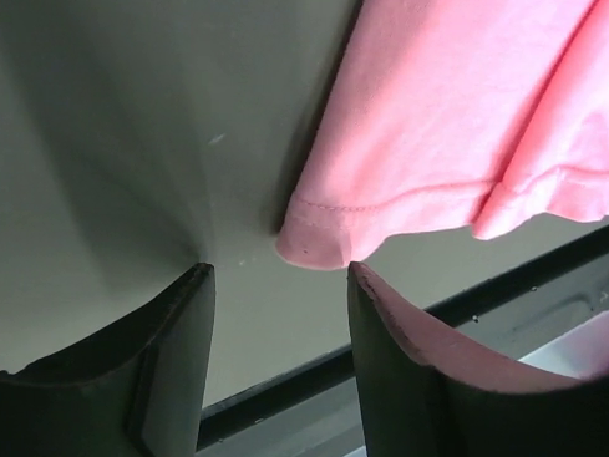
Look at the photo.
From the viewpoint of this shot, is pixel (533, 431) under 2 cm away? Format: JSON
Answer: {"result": false}
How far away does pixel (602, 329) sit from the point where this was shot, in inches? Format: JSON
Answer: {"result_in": 20.9}
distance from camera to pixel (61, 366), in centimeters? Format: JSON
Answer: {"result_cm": 7.0}
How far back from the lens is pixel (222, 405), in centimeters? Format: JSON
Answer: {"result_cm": 23.7}
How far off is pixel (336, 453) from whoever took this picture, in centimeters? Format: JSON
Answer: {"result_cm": 35.8}
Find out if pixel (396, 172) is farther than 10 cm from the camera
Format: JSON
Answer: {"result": true}
